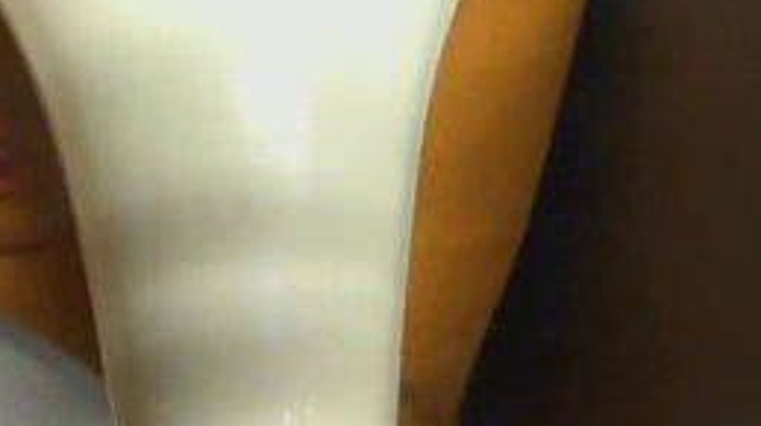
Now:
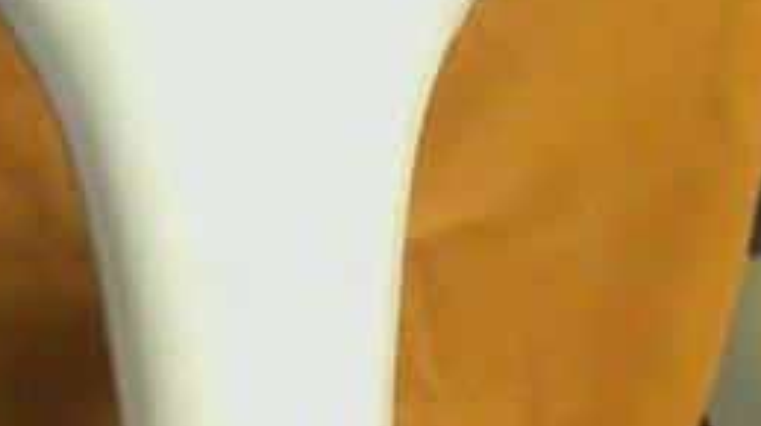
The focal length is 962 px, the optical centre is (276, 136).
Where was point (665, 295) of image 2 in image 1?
out of view
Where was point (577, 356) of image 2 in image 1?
out of view
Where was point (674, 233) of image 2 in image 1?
out of view
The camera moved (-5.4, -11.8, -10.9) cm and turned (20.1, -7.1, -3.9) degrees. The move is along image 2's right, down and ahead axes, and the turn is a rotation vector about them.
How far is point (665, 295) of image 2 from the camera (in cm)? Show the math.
In image 1: out of view, so can't triangulate
Estimated depth ≈ 27.0 cm
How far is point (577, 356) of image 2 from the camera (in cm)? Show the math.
In image 1: out of view, so can't triangulate
Estimated depth ≈ 27.8 cm
